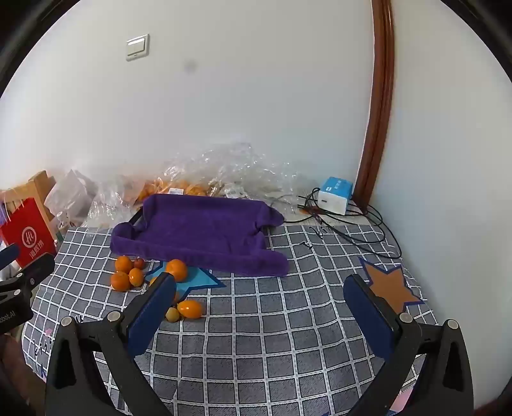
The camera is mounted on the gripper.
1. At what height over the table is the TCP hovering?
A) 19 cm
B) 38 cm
A) 19 cm
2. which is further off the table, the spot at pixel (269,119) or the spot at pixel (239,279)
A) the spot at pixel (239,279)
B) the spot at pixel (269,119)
B) the spot at pixel (269,119)
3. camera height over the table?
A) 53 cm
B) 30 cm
B) 30 cm
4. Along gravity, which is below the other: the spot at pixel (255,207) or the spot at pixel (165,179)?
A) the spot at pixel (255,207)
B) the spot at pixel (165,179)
A) the spot at pixel (255,207)
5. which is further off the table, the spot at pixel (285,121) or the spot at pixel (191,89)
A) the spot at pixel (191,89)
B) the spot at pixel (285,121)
A) the spot at pixel (191,89)
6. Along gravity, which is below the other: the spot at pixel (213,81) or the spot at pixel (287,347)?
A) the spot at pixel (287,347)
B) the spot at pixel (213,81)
A) the spot at pixel (287,347)
